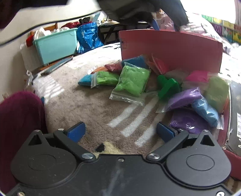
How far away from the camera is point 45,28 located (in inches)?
40.75

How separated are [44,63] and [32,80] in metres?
0.67

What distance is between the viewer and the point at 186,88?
16.3 centimetres

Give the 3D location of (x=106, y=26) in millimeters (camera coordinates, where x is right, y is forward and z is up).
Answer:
(-189, 1278, 939)

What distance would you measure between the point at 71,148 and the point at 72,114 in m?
0.13

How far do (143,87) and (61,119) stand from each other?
15.5 cm

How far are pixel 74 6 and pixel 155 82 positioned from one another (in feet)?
5.96

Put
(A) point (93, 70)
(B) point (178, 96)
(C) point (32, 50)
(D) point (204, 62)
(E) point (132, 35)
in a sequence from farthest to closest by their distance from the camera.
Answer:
(C) point (32, 50), (A) point (93, 70), (E) point (132, 35), (D) point (204, 62), (B) point (178, 96)

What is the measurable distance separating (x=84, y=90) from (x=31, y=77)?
3.518 feet

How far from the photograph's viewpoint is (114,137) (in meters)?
0.14

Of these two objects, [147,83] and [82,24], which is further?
[82,24]

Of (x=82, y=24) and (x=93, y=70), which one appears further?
(x=82, y=24)

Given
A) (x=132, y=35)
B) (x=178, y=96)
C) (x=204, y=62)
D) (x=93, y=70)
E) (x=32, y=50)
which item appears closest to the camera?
(x=178, y=96)

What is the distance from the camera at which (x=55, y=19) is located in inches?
42.37

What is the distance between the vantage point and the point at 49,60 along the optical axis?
93.5 cm

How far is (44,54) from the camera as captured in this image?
0.86 metres

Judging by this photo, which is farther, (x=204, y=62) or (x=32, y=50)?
(x=32, y=50)

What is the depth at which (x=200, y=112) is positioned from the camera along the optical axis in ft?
0.40

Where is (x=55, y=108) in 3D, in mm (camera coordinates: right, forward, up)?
(-132, 199, -23)

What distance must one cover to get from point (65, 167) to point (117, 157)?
0.03m

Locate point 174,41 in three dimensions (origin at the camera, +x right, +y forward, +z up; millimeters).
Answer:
(116, 201, 121)

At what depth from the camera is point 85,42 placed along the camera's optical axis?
1.12m

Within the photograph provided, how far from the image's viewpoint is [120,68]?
0.24m
